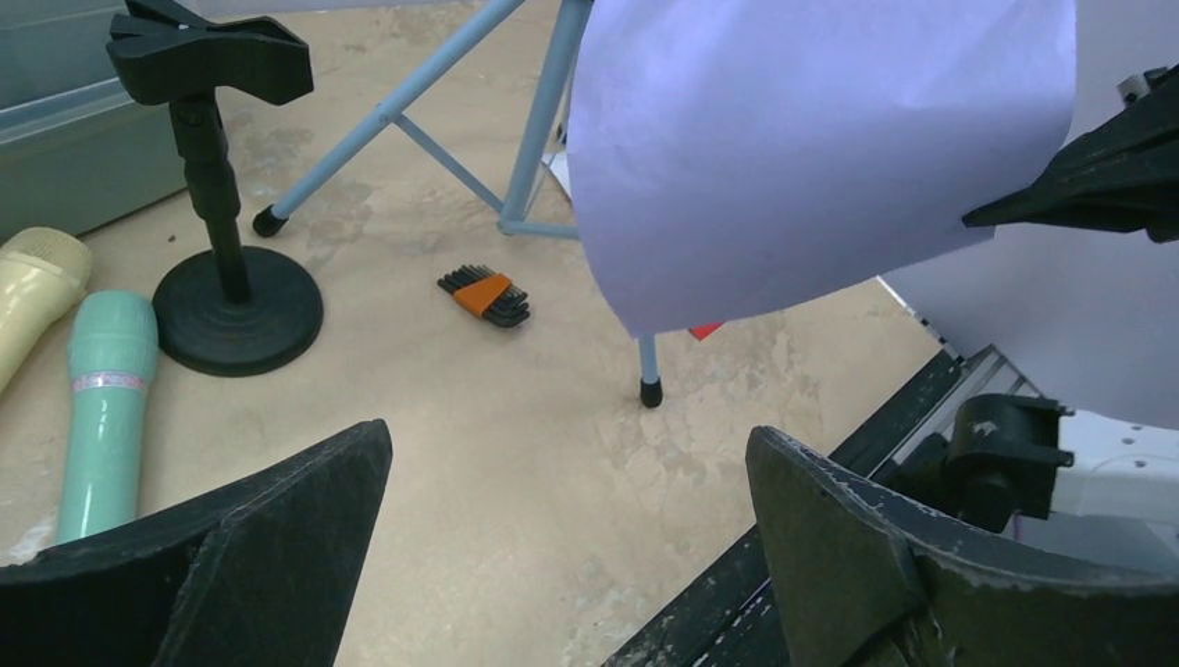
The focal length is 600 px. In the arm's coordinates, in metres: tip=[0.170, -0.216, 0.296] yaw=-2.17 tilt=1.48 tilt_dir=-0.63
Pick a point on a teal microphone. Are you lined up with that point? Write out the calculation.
Teal microphone: at (111, 350)
Where the gripper would land, going straight down: (442, 640)
Gap right in the image ≈ -0.224 m
Gap up in the image ≈ 0.140 m
Image right, in the arm's axes = (cos(yaw), sin(yaw)) = (cos(-2.17), sin(-2.17)) = (-0.564, -0.826)
Image up, in the arm's axes = (-sin(yaw), cos(yaw)) = (0.826, -0.564)
Move = gap right × image right + gap up × image up = -0.224 × (-0.564, -0.826) + 0.140 × (0.826, -0.564) = (0.242, 0.106) m
Goal = tip + move = (0.170, -0.216) + (0.242, 0.106) = (0.412, -0.110) m
Length of the move = √(0.242² + 0.106²) = 0.264 m
Lined up (within 0.02 m)? 0.264 ≥ 0.02, so no
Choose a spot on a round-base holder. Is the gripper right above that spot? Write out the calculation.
Round-base holder: at (227, 339)
Where the gripper would land, going straight down: (442, 640)
Gap right in the image ≈ -0.175 m
Gap up in the image ≈ 0.175 m
Image right, in the arm's axes = (cos(yaw), sin(yaw)) = (cos(-2.17), sin(-2.17)) = (-0.564, -0.826)
Image up, in the arm's axes = (-sin(yaw), cos(yaw)) = (0.826, -0.564)
Move = gap right × image right + gap up × image up = -0.175 × (-0.564, -0.826) + 0.175 × (0.826, -0.564) = (0.243, 0.046) m
Goal = tip + move = (0.170, -0.216) + (0.243, 0.046) = (0.413, -0.170) m
Length of the move = √(0.243² + 0.046²) = 0.247 m
Lined up (within 0.02 m)? 0.247 ≥ 0.02, so no
